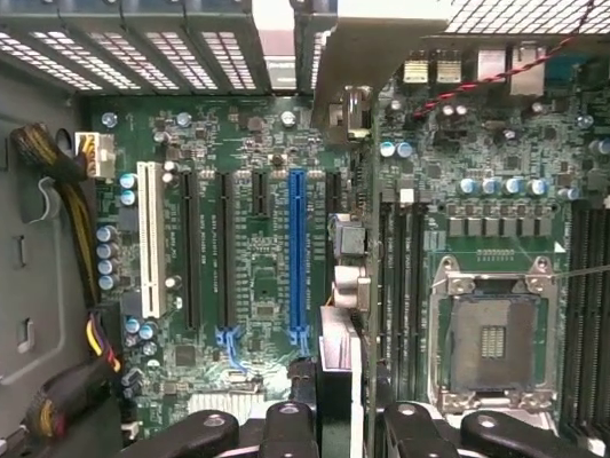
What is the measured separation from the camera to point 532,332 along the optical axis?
262 millimetres

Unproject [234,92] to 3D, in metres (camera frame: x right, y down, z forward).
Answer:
(-0.039, -0.075, 0.250)

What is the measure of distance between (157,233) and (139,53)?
0.099 metres

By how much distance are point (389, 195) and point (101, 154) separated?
0.153m

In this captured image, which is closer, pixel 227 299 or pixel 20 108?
pixel 20 108

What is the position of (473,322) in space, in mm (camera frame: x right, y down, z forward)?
(99, 55, 262)

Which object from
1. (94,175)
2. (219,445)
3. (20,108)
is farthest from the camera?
(94,175)

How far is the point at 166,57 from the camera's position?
7.49 inches

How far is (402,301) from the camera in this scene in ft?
0.854

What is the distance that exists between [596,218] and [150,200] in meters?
0.253

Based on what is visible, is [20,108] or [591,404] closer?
[20,108]

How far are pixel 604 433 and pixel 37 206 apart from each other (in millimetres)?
333

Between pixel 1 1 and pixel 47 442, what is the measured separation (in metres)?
0.171

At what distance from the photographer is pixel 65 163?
0.647 ft

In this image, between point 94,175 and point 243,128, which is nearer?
point 94,175

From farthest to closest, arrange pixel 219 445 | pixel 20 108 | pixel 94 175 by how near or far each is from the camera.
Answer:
pixel 94 175 > pixel 20 108 > pixel 219 445

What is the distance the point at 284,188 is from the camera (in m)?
0.258

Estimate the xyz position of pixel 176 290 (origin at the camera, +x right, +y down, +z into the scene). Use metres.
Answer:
(-0.074, 0.035, 0.260)

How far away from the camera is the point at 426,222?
0.852 ft

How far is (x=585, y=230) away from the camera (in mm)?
258

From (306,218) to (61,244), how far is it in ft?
0.430

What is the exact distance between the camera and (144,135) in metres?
0.257

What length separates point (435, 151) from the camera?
0.844ft
